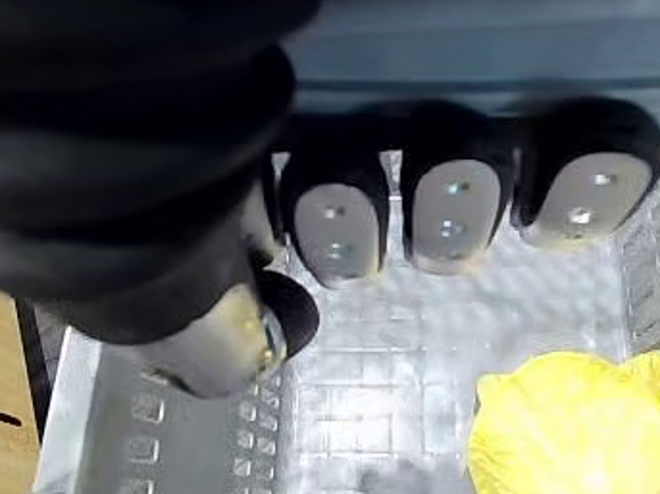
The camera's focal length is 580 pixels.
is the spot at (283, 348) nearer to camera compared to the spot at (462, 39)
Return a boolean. false
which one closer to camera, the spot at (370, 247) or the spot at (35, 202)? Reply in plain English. Comparing the spot at (370, 247) and the spot at (35, 202), the smaller distance from the camera belongs to the spot at (35, 202).
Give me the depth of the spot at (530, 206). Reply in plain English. The spot at (530, 206) has a depth from the camera of 0.091 m.
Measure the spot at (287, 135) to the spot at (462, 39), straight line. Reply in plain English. Measured in 3D, the distance from the spot at (287, 135) to the spot at (462, 39) is 0.028 m.
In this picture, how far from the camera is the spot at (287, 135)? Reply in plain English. Measured from the camera, the spot at (287, 135) is 0.086 m away.
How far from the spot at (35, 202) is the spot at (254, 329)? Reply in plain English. In the real scene, the spot at (254, 329) and the spot at (35, 202) are separated by 0.041 m, point to point.
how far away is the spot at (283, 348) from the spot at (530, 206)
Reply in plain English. Measured point to point, the spot at (530, 206) and the spot at (283, 348) are 0.047 m apart.
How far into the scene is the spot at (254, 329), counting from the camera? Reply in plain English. Relative to the camera, the spot at (254, 329) sits at a depth of 0.086 m.
